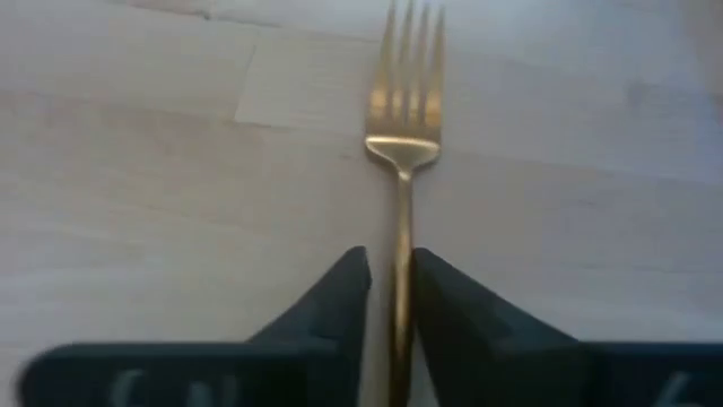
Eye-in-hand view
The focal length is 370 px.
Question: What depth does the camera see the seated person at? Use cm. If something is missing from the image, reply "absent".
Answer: absent

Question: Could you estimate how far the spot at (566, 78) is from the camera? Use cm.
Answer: Estimated at 14.8 centimetres.

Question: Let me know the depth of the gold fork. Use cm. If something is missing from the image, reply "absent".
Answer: It's about 12.1 centimetres away.

